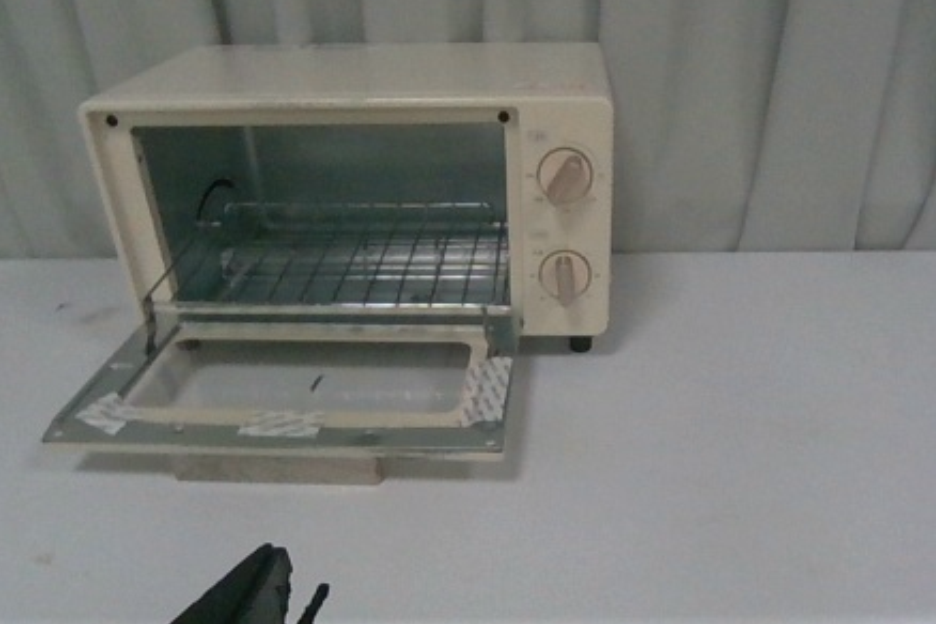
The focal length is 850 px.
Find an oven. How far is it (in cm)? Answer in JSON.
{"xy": [347, 221], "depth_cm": 76.0}
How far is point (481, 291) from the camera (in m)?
0.666
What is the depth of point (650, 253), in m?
0.813
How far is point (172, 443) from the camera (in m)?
0.515
